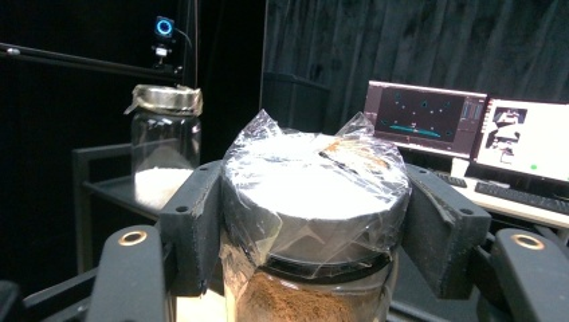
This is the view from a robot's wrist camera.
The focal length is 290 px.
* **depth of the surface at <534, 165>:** 1.4m
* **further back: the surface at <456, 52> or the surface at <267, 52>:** The surface at <267, 52>
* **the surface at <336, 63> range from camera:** 2.1m
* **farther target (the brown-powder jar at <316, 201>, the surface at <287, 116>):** The surface at <287, 116>
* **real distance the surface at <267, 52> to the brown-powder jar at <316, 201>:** 2.4m
